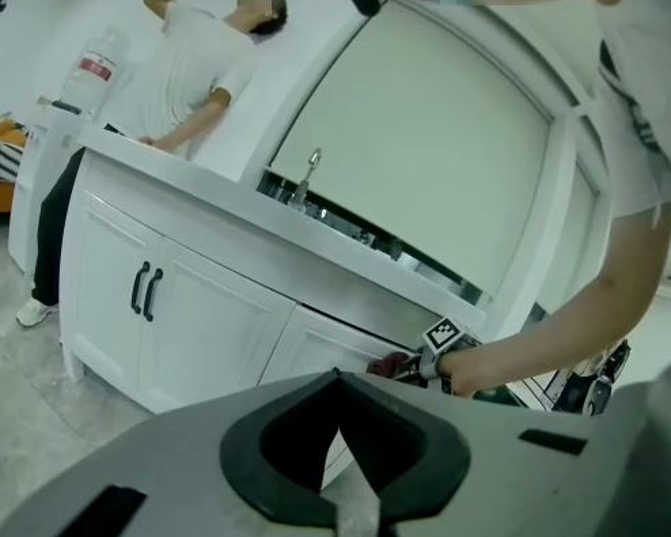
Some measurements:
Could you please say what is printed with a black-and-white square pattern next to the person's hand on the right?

A small square marker tag

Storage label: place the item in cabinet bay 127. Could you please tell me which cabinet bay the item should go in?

Bay 127

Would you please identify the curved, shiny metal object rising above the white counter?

It is a faucet.

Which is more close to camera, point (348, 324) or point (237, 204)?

point (237, 204)

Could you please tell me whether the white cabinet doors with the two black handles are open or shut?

The cabinet doors with the black handles are shut.

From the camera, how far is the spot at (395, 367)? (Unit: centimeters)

about 38.6 cm

